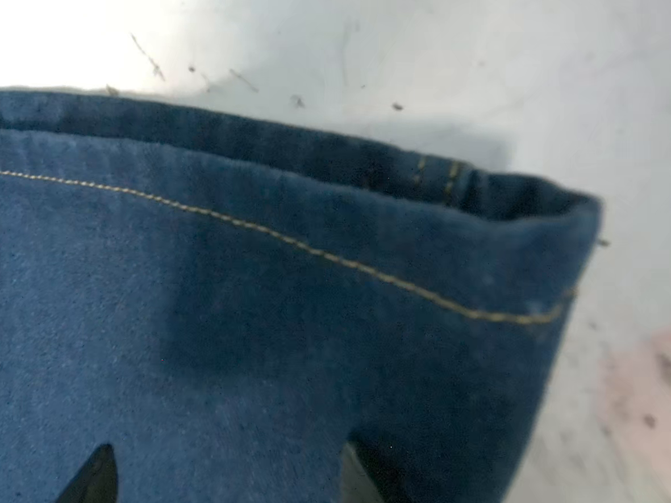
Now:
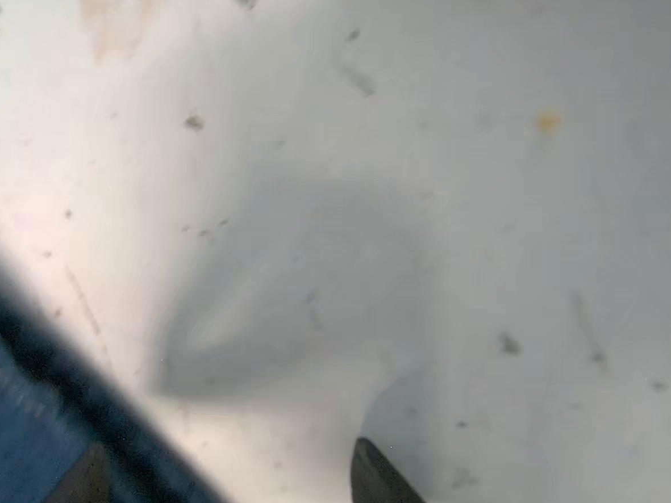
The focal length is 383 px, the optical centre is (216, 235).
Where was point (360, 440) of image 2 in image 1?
moved
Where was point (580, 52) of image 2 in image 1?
out of view
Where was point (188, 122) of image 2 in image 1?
out of view
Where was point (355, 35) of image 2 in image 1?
out of view
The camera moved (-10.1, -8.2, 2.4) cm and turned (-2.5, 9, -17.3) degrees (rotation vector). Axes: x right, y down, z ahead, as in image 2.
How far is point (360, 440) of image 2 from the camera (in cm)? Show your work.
Same point in image 1: it moved, so can't triangulate
Depth by eye ≈ 9.2 cm
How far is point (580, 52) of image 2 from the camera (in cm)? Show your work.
Same point in image 1: out of view, so can't triangulate
Depth by eye ≈ 8.0 cm
